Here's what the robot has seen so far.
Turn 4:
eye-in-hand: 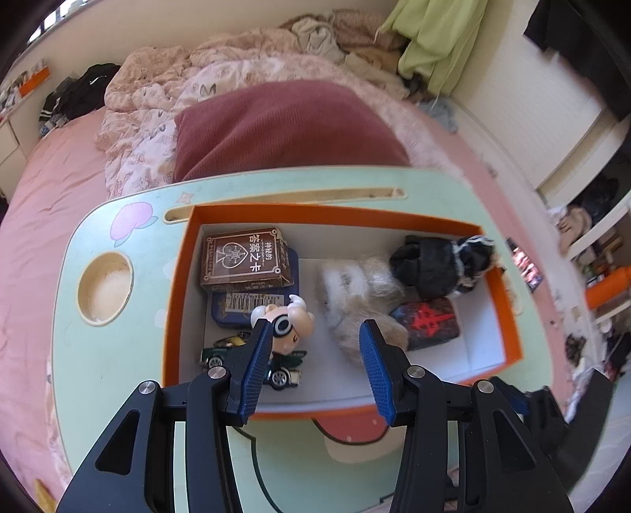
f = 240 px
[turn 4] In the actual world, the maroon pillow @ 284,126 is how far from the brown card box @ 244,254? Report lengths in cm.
20.9cm

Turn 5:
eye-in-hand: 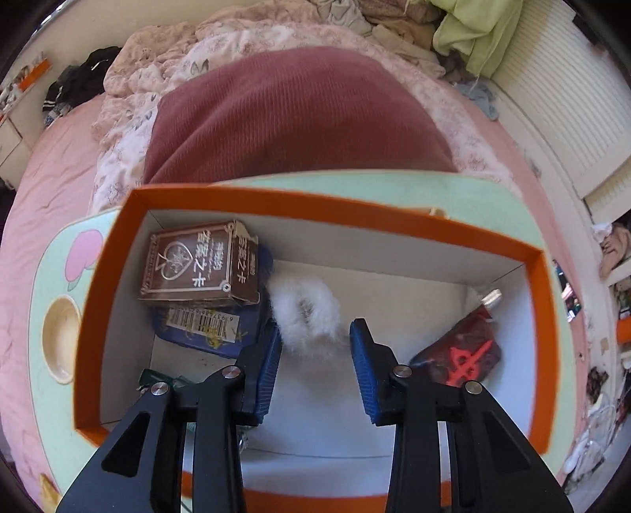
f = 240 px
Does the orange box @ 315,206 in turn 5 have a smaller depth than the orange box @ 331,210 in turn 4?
yes

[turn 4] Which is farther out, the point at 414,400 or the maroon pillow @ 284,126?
the maroon pillow @ 284,126

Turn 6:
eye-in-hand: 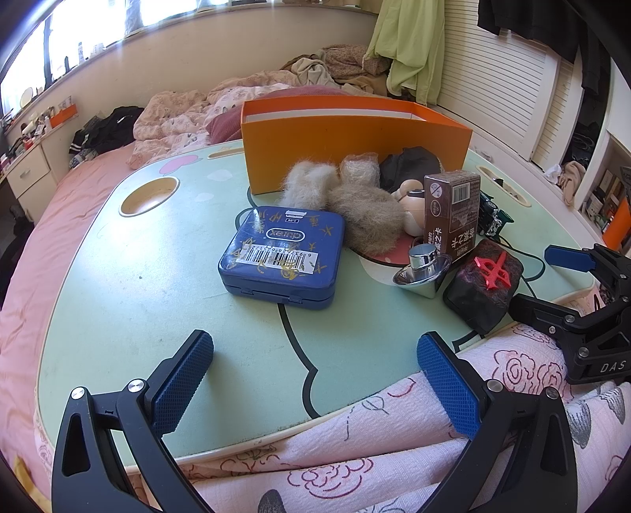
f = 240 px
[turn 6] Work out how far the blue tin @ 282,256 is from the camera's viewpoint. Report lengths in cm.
13.7cm

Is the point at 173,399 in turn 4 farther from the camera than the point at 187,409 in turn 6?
no

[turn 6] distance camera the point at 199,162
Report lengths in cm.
28.9cm

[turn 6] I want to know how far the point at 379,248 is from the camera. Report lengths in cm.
16.6cm

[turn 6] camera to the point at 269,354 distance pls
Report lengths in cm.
12.3cm

